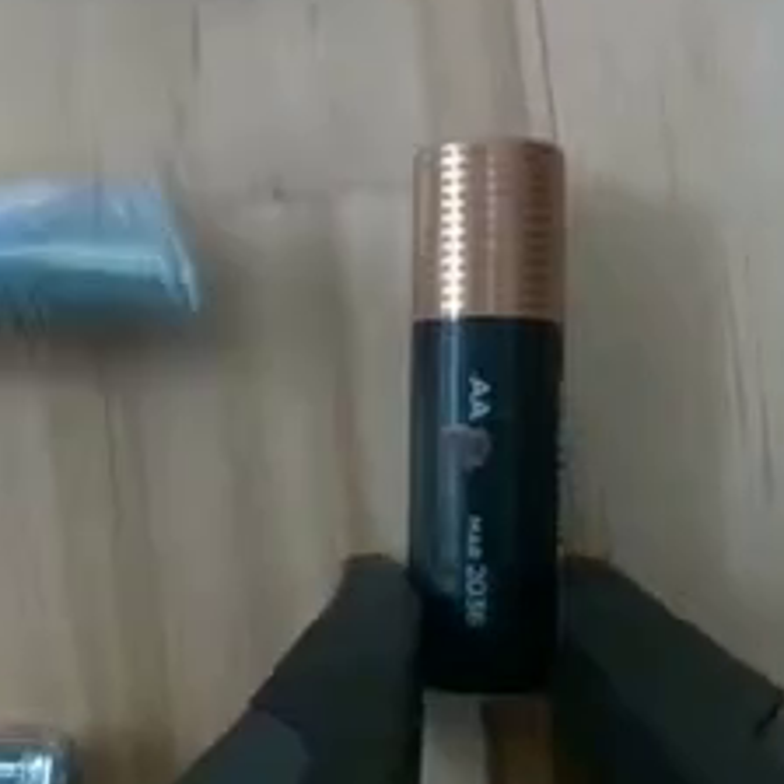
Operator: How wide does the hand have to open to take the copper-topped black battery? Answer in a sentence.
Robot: To grasp the copper-topped black battery, the gripper must open about 1.2 centimeters.
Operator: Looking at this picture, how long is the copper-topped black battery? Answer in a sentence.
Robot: The estimated length of the copper-topped black battery is 4.6 centimeters.
